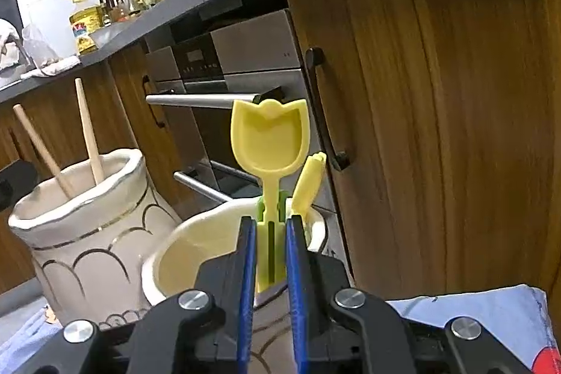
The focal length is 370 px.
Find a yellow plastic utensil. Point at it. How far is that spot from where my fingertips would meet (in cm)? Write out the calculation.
Where the fingertips would meet: at (270, 241), depth ≈ 12.9 cm
Yellow plastic utensil: at (270, 134), depth ≈ 14.4 cm
Ahead = object depth − fingertip depth = 14.4 − 12.9 = 1.5 cm
Right of the fingertips ≈ 0.0 cm
Down from the fingertips ≈ -3.9 cm
Total distance = √(ahead² + right² + down²) = √(1.5² + 0.0² + (-3.9)²) = 4.2 cm
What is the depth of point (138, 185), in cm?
16.8
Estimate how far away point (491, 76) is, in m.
0.258
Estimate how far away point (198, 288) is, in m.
0.088
